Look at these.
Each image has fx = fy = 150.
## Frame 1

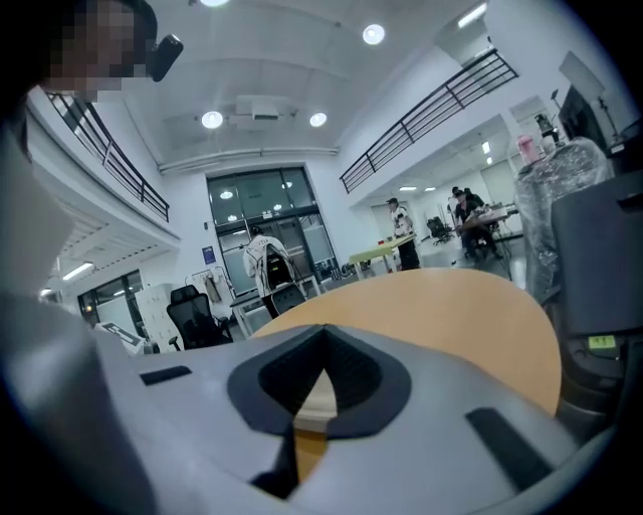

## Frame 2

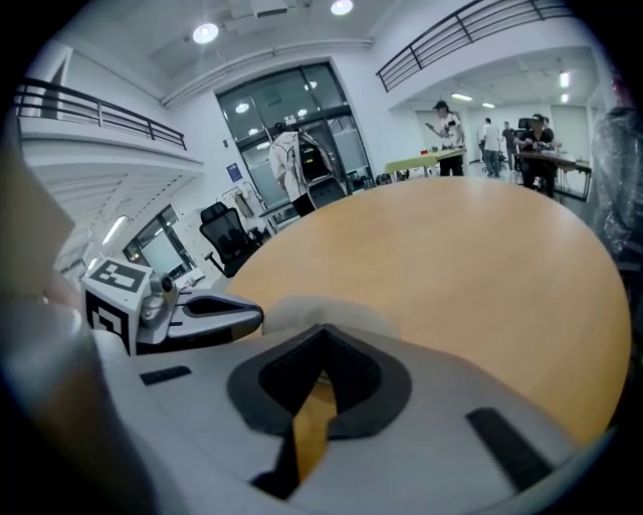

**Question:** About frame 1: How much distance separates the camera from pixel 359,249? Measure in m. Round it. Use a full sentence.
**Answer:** The depth at pixel 359,249 is 5.4 m.

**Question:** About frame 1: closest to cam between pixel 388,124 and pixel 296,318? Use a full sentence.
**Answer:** From the camera's viewpoint, the closer of pixel 388,124 and pixel 296,318 is pixel 296,318.

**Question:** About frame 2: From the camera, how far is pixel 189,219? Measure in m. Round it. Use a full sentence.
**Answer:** The depth of pixel 189,219 is 3.2 m.

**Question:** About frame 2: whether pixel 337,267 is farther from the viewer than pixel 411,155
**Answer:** no

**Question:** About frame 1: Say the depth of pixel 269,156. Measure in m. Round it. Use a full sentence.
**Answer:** The distance between the lens and pixel 269,156 is 4.5 m.

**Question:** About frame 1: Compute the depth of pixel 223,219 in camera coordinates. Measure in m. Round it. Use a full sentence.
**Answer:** The range from the camera to pixel 223,219 is 4.0 m.

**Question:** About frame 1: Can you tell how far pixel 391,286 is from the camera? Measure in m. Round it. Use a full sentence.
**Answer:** Pixel 391,286 is at a depth of 0.7 m.

